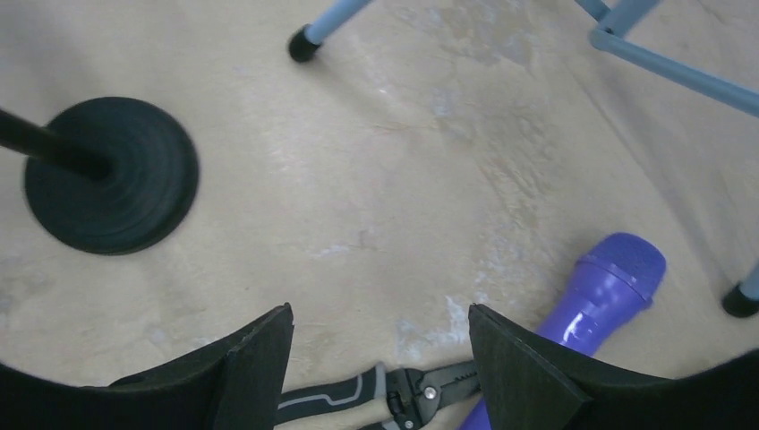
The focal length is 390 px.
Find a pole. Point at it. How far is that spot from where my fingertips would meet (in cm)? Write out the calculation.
Where the fingertips would meet: pixel (380, 315), depth: about 14.6 cm
Pole: pixel (27, 139), depth: about 19.3 cm
Ahead = object depth - fingertip depth = 19.3 - 14.6 = 4.7 cm
Right of the fingertips: about -17.8 cm
Down from the fingertips: about -7.6 cm
Straight-line distance = sqrt(ahead^2 + right^2 + down^2) = sqrt(4.7^2 + (-17.8)^2 + (-7.6)^2) = 19.9 cm
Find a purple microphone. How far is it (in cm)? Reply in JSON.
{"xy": [618, 273], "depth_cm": 23.4}
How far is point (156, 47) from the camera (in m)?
0.29
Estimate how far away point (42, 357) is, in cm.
25.1
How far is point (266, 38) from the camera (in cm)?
29.3
